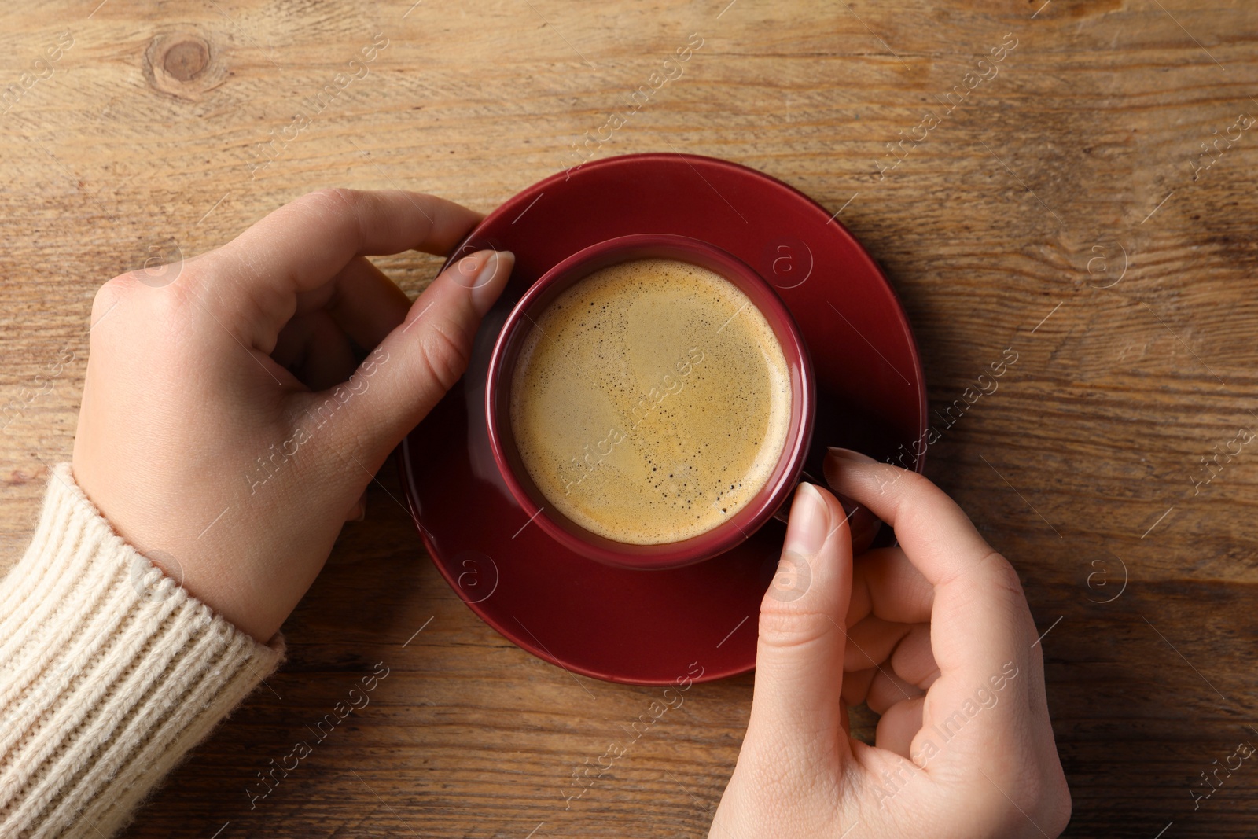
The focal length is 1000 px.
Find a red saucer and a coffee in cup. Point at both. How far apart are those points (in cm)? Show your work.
Red saucer: at (722, 584), depth ≈ 27.7 cm
Coffee in cup: at (651, 402), depth ≈ 26.3 cm
Difference across the image ≈ 5.4 cm
Depth difference = 27.7 − 26.3 = 1.4 cm
Straight-line distance = √(difference across the image² + depth difference²) = √(5.4² + 1.4²) = 5.6 cm
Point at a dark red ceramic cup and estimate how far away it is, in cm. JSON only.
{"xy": [503, 406], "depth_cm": 25.6}
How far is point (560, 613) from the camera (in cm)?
27.7
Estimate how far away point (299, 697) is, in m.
0.298
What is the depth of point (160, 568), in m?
0.254
